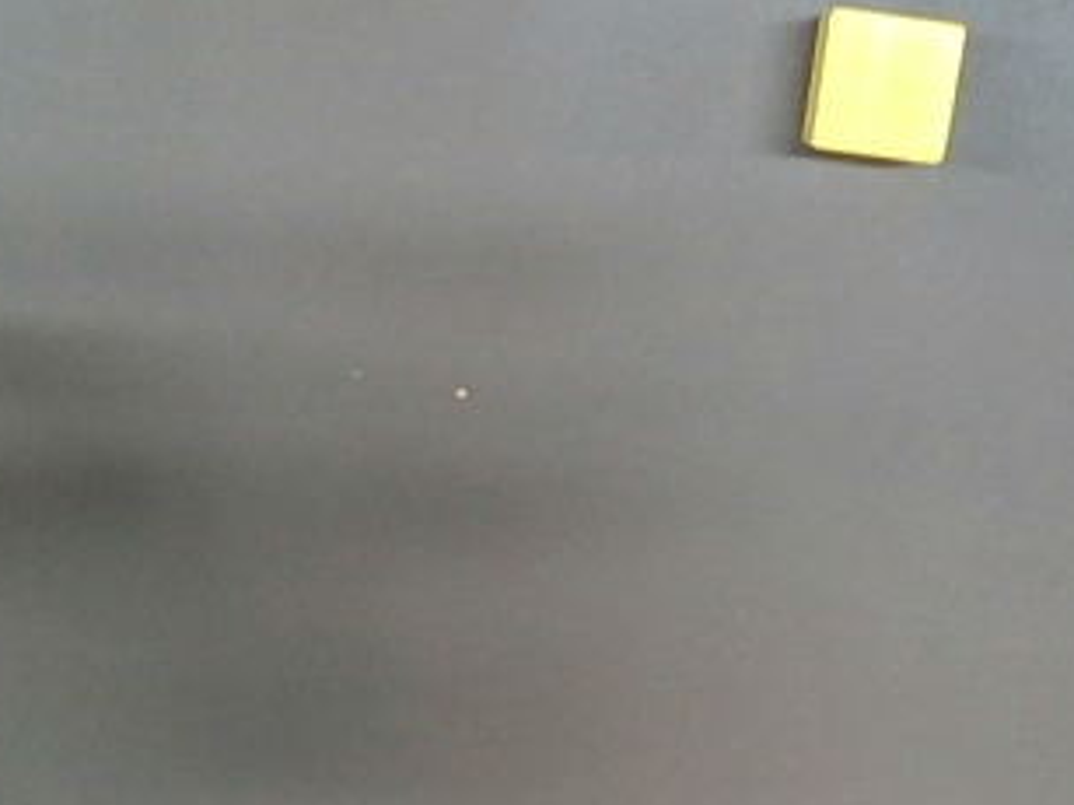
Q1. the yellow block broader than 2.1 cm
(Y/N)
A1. Y

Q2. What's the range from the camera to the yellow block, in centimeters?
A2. 48.7

